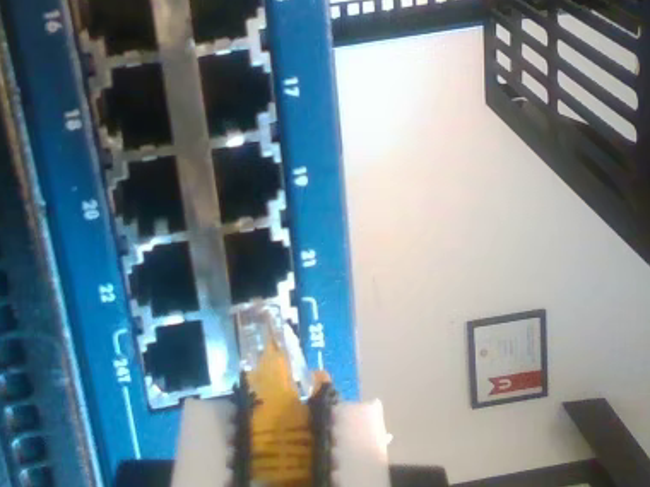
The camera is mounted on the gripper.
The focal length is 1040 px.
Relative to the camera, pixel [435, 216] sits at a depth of 142.2 in.
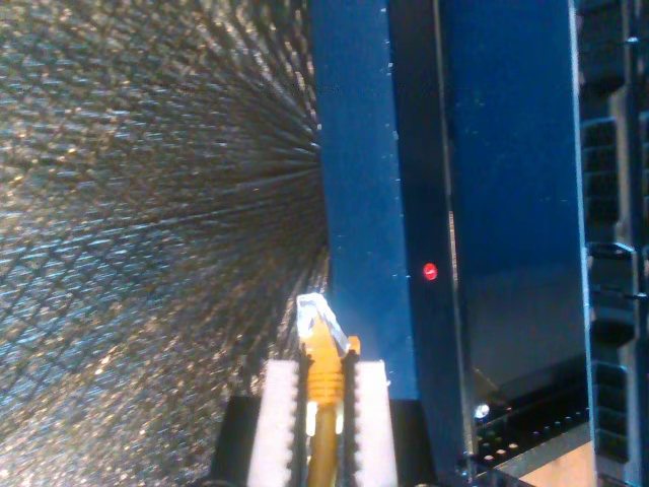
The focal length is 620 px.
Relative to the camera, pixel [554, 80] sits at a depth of 18.5 in.
